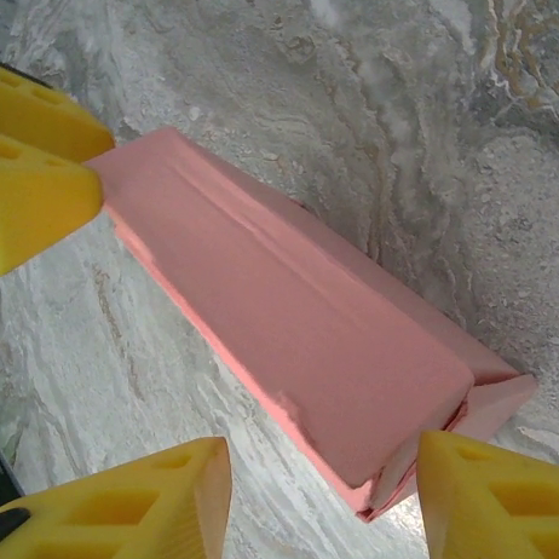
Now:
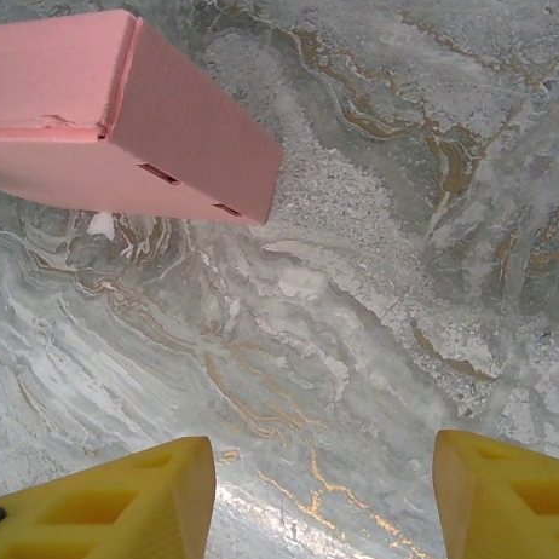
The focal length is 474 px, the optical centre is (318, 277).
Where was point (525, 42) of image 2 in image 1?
out of view
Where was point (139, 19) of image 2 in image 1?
moved
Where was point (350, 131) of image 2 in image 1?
out of view
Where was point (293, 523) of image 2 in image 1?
out of view
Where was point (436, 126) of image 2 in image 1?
out of view
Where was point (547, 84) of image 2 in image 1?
out of view
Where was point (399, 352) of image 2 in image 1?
out of view
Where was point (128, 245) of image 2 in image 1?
hidden
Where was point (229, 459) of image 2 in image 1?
out of view
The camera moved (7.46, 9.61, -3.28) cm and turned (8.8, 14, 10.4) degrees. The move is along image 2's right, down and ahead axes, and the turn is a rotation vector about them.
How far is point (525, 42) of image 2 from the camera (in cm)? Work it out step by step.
Match in image 1: out of view, so can't triangulate
Depth by eye: about 19.9 cm
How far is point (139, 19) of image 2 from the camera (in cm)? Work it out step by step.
Match in image 1: it moved, so can't triangulate
Depth by eye: about 14.6 cm
